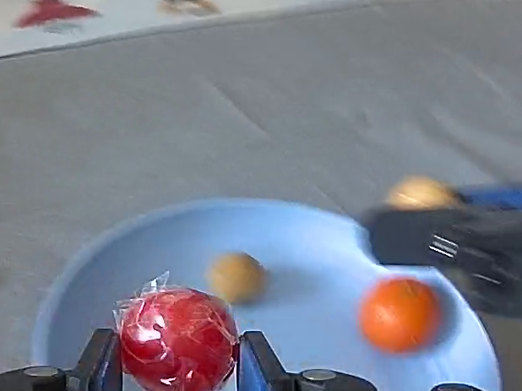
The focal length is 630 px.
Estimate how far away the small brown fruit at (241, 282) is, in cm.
30.9
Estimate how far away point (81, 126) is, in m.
0.436
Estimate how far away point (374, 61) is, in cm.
56.6
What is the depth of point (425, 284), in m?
0.290
